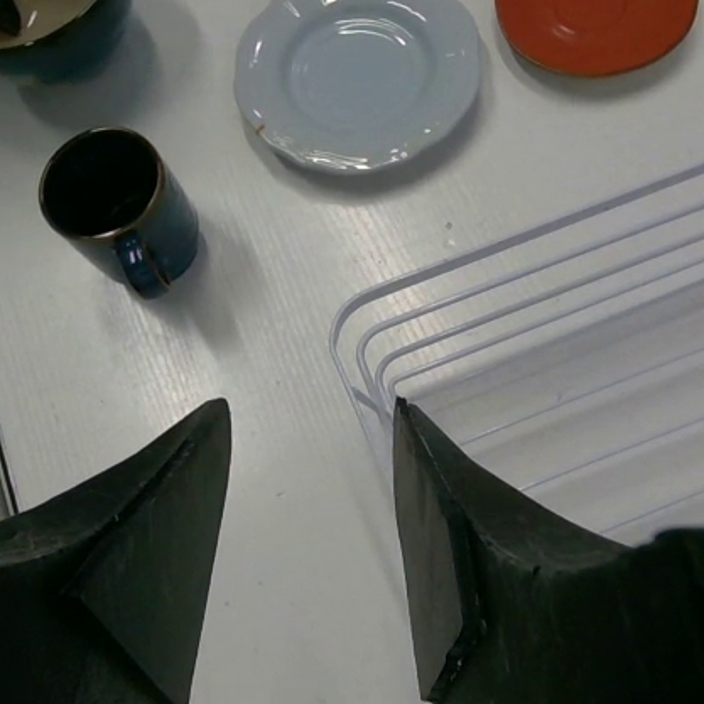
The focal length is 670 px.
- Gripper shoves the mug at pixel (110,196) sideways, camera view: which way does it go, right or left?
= left
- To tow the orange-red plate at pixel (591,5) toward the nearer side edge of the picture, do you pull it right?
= yes
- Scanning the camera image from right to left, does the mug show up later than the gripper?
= yes
